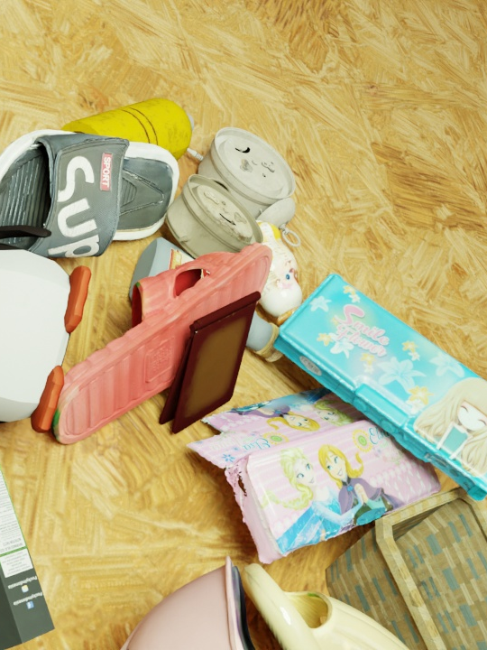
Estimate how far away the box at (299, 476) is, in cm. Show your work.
Edge pixels: (254, 543), (434, 471)
True span ≈ 17.1 cm
Apparent span = √((434 − 254)² + (543 − 471)²) = 194 px
Focal length ≈ 830 px
Distance = focal length × true span ÷ apparent span = 830 × 17.1 ÷ 194 = 73.2 cm
